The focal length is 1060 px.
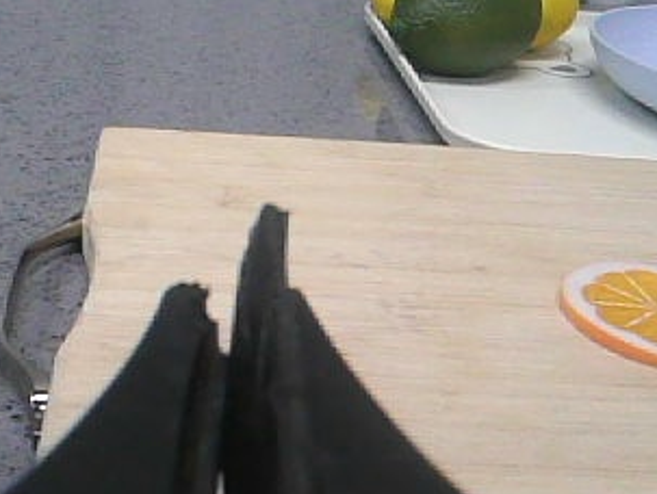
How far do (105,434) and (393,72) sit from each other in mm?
504

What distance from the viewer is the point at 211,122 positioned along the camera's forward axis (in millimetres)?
475

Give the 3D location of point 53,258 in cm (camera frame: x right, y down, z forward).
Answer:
(-8.9, 0.4, 34.2)

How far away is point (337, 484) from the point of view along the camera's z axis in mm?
80

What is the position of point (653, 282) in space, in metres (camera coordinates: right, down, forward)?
(0.099, 0.010, 0.338)

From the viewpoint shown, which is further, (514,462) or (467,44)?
(467,44)

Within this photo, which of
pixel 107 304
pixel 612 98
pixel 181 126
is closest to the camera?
pixel 107 304

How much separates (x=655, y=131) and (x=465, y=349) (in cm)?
27.7

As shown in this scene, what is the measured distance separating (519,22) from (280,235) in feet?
1.44

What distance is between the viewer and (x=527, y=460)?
10.04 inches

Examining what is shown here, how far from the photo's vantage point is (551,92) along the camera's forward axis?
1.867 feet

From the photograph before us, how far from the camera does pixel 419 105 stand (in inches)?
20.90

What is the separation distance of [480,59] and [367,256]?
25.0cm

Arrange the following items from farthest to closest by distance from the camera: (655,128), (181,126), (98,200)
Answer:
(655,128) > (181,126) > (98,200)

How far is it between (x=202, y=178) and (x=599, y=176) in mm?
158

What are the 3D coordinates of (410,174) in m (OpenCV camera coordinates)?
(0.031, -0.027, 0.403)

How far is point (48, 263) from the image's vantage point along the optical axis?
0.34 meters

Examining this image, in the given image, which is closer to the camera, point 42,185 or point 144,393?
point 144,393

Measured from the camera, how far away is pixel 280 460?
0.09 metres

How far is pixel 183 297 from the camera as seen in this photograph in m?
0.12

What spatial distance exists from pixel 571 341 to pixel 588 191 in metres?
0.12

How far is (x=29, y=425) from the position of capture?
266mm

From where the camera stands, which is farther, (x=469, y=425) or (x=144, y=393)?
(x=469, y=425)
